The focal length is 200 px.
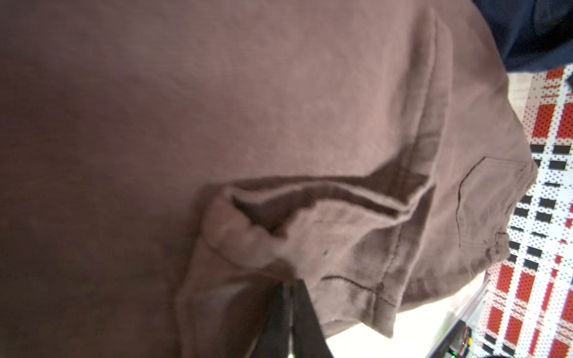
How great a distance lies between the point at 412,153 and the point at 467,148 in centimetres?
13.3

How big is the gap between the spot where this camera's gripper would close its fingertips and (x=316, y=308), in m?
0.033

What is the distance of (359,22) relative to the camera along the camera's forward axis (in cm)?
7.6

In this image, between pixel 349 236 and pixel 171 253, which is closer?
pixel 171 253

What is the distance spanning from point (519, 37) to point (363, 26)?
8.82 inches

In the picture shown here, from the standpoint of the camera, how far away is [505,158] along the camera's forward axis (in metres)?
0.254

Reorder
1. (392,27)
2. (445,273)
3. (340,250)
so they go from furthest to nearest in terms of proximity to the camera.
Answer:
1. (445,273)
2. (340,250)
3. (392,27)

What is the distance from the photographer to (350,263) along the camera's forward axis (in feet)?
0.412

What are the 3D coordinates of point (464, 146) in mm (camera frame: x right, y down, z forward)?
(166, -27, 190)

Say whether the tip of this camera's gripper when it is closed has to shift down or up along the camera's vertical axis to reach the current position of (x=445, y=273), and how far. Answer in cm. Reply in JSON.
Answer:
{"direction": "down", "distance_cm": 4.6}

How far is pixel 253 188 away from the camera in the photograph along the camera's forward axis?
7.3cm

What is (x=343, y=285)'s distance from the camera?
126mm

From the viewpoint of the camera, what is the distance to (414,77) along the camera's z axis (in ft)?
0.338

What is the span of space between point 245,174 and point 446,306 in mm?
434

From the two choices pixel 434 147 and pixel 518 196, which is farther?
pixel 518 196

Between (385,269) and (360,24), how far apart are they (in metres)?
0.130

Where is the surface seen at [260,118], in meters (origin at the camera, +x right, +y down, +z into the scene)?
(-0.009, -0.018, 0.066)

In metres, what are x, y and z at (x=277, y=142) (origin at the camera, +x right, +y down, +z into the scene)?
(-0.004, -0.012, 0.072)

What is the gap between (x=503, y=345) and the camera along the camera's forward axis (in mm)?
541

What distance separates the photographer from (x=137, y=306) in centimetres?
6.3

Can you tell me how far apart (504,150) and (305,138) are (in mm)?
299

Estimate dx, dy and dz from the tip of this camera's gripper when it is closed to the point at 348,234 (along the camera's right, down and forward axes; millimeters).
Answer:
(30, -22, 9)

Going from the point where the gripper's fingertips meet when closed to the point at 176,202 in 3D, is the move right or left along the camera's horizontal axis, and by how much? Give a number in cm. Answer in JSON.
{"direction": "left", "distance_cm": 3.4}

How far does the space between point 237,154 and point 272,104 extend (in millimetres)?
19

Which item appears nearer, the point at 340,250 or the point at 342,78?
the point at 342,78

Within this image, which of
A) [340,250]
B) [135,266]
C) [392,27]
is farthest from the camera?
[340,250]

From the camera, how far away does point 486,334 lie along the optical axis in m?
0.566
